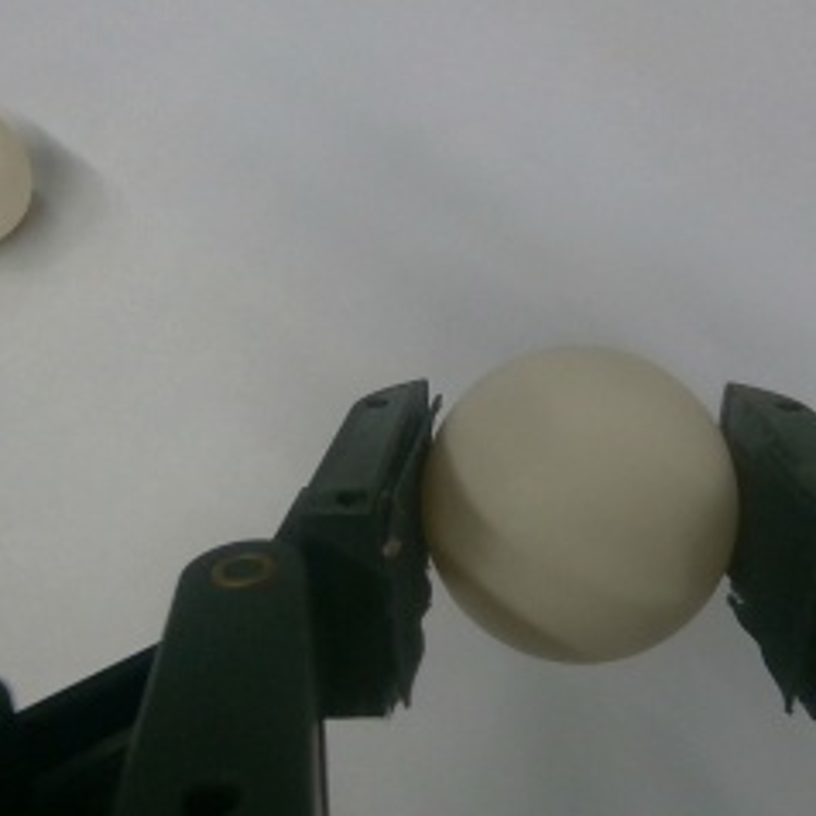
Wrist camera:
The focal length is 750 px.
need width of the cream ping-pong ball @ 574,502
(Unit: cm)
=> 3.7 centimeters
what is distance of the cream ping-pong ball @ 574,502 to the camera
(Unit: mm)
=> 85 millimeters
